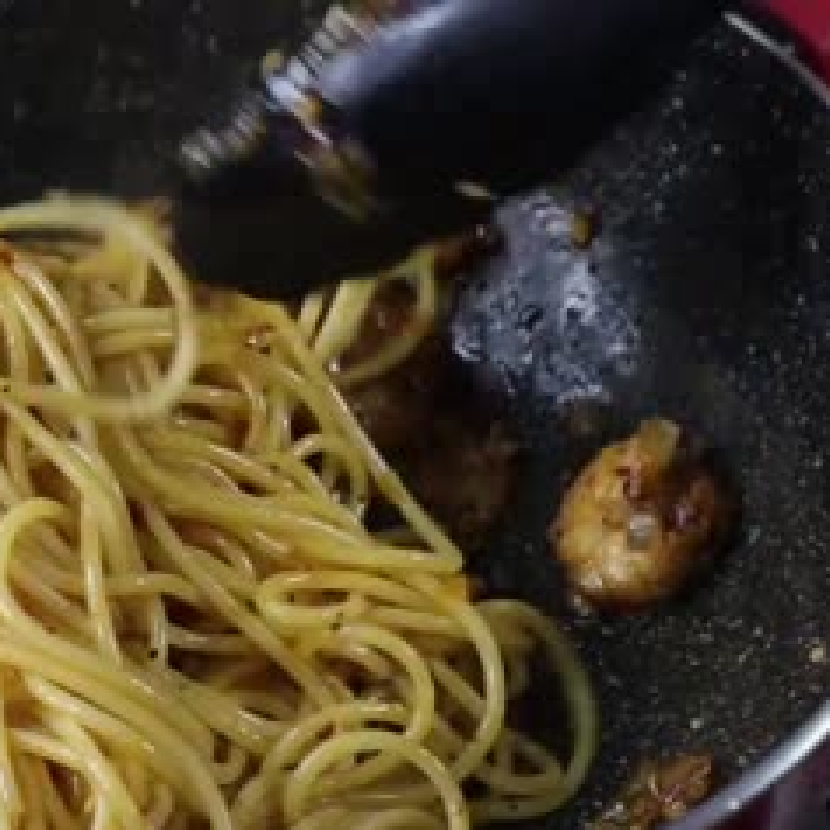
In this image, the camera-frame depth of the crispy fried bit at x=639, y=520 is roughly 55.6cm.
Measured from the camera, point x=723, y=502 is 56.2cm away.
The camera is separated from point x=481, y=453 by 59.2cm.
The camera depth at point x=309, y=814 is 53.6cm.
